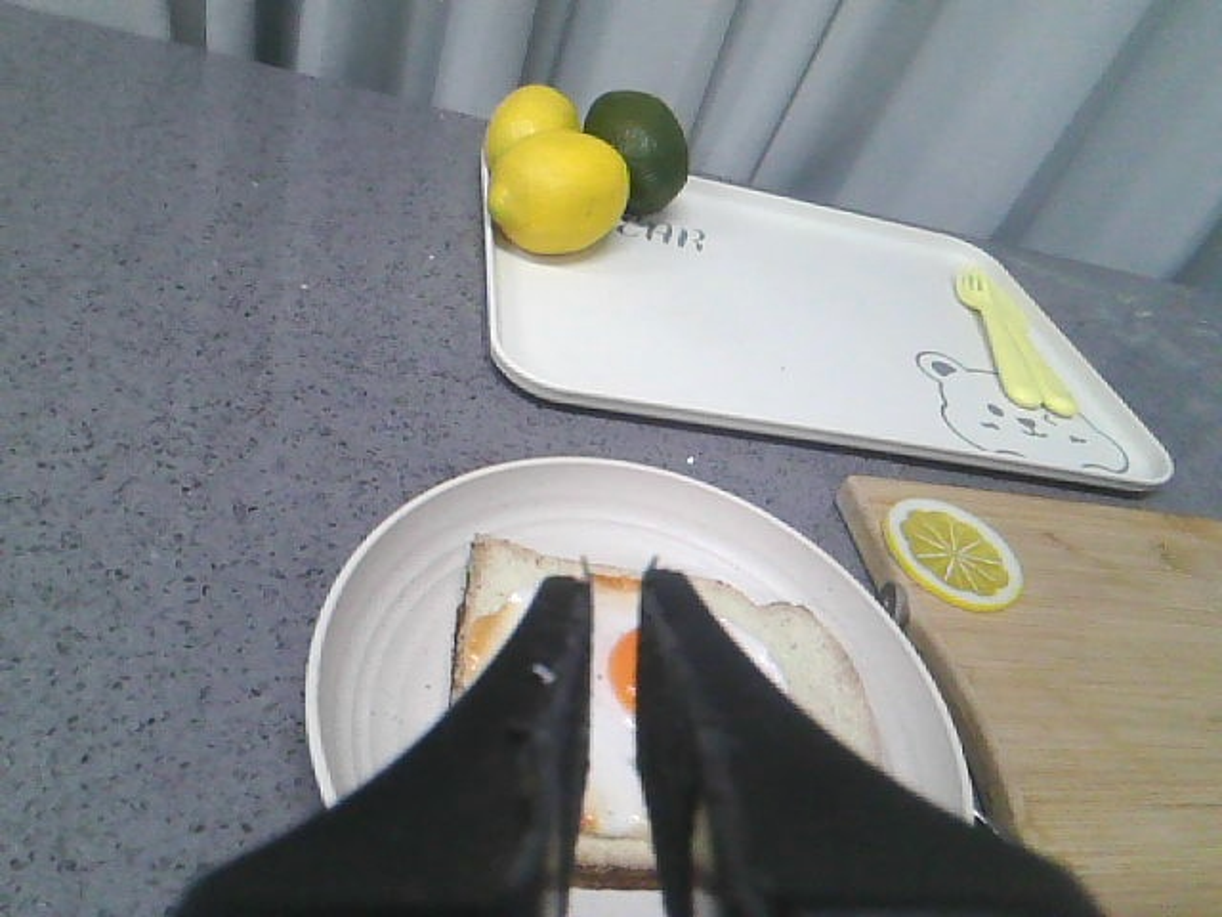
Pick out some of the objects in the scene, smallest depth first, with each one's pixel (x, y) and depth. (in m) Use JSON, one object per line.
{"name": "white round plate", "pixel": [379, 671], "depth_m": 0.280}
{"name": "bread slice", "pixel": [789, 642], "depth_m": 0.311}
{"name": "wooden cutting board", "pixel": [1087, 711], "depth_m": 0.336}
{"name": "lemon slice", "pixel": [949, 551], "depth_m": 0.380}
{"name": "yellow lemon", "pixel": [560, 190], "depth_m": 0.471}
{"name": "white rectangular tray", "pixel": [732, 306], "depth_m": 0.525}
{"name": "yellow lemon", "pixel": [529, 109], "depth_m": 0.526}
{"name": "yellow plastic fork", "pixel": [1018, 381], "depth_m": 0.543}

